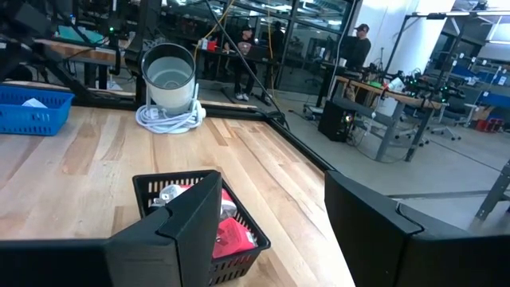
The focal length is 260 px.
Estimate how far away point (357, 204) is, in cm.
7.7
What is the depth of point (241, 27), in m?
3.845
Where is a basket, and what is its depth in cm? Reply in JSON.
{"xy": [231, 266], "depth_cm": 25.4}
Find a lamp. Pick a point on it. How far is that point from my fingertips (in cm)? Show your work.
Where the fingertips would meet: pixel (279, 187), depth ~ 10.9 cm
Lamp: pixel (176, 115), depth ~ 61.9 cm
Ahead = object depth - fingertip depth = 61.9 - 10.9 = 51.0 cm
Right of the fingertips ~ -19.6 cm
Down from the fingertips ~ -8.6 cm
Total distance = sqrt(ahead**2 + right**2 + down**2) = sqrt(51.0**2 + (-19.6)**2 + (-8.6)**2) = 55.3 cm
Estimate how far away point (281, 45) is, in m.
3.956
